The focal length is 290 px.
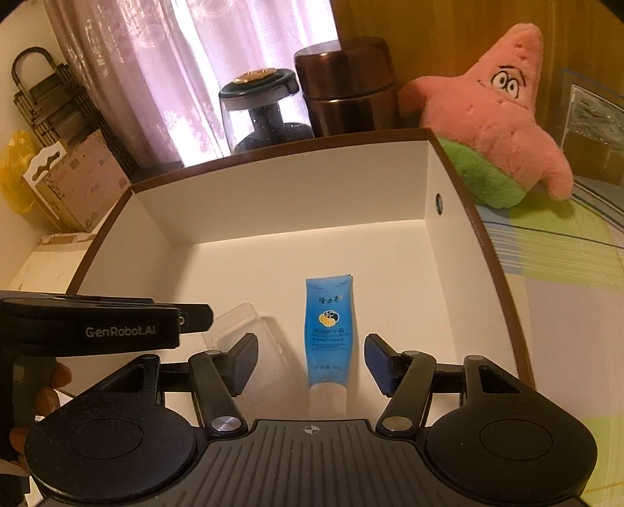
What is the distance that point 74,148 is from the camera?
3.388 feet

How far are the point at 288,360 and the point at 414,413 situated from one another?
0.655 feet

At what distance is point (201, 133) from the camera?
1.441m

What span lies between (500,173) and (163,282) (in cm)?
42.2

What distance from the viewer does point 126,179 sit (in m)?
1.355

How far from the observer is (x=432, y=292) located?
26.2cm

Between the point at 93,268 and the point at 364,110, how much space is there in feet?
1.097

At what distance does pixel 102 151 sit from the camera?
3.842 feet

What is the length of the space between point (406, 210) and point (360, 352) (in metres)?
0.168

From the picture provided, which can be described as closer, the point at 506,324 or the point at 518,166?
the point at 506,324

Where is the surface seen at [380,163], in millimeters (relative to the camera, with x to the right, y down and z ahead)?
(68, -105, 265)

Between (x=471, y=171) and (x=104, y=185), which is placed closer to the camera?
(x=471, y=171)

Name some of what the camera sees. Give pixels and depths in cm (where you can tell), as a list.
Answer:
- clear plastic case (249,323)
- dark lid (260,87): 29.2 cm
- brown metal canister (346,85): 26.1 cm
- blue tube (327,332): 25.3 cm
- pink star plush (495,116): 22.3 cm

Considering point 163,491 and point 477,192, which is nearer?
point 163,491

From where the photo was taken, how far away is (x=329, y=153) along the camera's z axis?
262 mm

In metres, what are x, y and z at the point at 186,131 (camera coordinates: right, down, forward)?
(-0.721, -0.806, 1.439)

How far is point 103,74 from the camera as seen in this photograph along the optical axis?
1.134 m

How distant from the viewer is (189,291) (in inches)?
12.93
